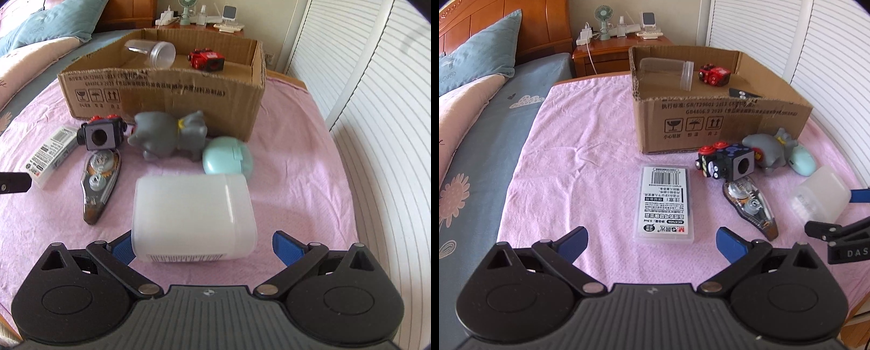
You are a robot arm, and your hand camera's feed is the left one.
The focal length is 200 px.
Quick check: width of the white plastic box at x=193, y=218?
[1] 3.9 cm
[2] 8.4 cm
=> [2]
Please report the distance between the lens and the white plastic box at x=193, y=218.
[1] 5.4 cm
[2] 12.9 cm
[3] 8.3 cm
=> [2]
